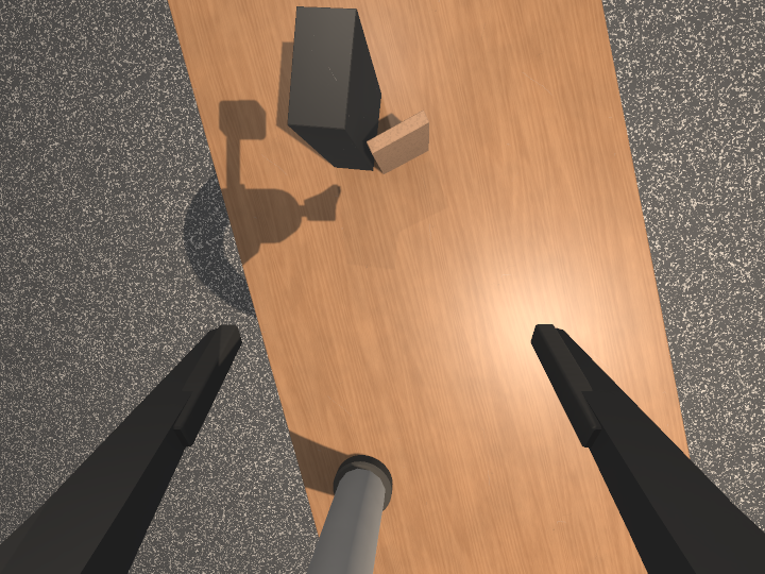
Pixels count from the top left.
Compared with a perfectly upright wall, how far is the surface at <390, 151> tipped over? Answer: 0°
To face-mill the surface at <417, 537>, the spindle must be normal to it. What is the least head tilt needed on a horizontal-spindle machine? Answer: 90°
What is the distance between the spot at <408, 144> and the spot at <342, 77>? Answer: 12 centimeters
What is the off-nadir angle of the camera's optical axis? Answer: 9°
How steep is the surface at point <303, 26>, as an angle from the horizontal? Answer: 0°
